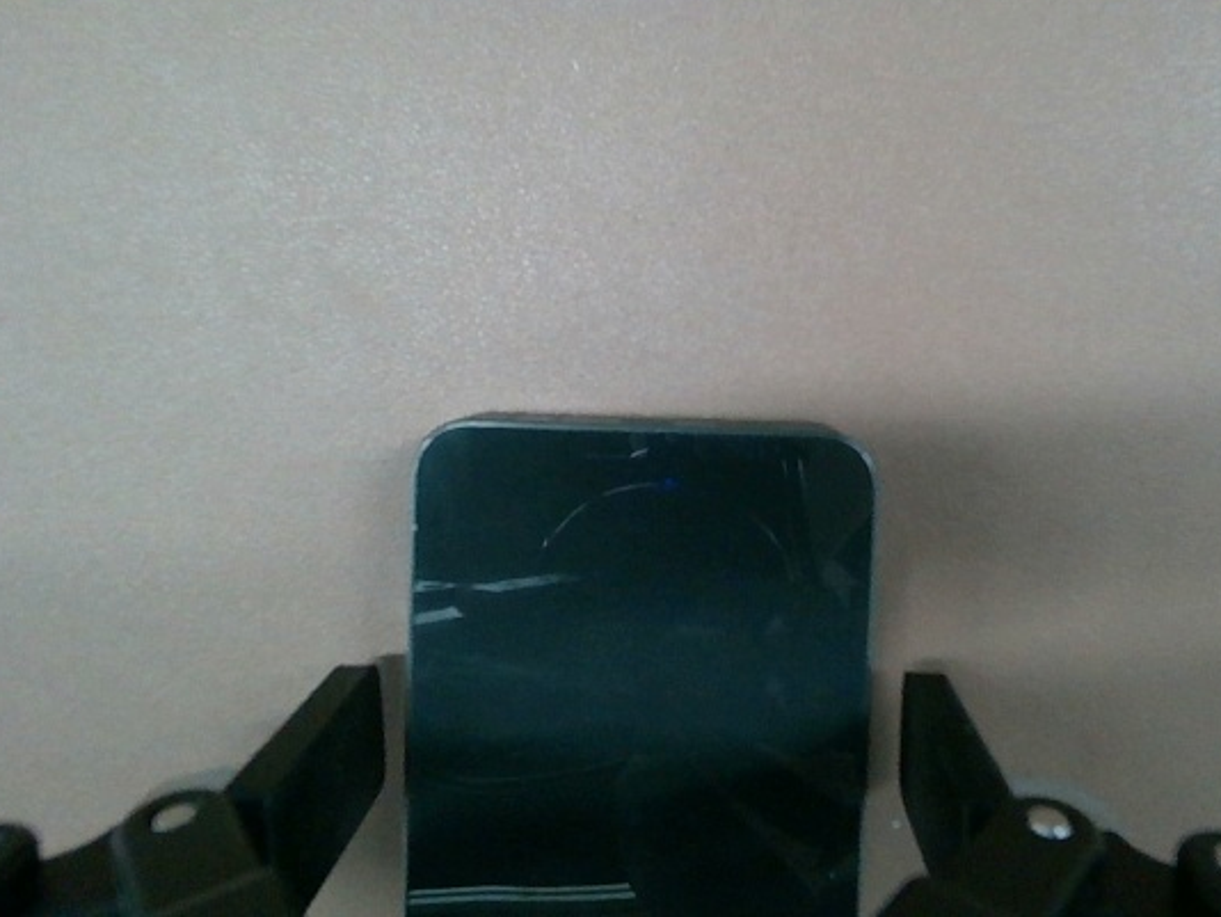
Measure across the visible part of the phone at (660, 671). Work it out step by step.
Real size ≈ 7.2 cm
Opposite edges: (409, 664), (866, 678)
Size in pixels = √((866 - 409)² + (678 - 664)²) = 457 px
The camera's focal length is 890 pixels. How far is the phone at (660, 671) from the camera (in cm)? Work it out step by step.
Distance from the camera = focal length × real size / size in pixels = 890 × 7.2 / 457 = 14.0 cm
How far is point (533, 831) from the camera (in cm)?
14.0
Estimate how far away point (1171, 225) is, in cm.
15.3
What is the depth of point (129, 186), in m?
0.153
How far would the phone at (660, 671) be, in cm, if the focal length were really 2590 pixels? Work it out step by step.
Distance from the camera = focal length × real size / size in pixels = 2590 × 7.2 / 457 = 40.8 cm
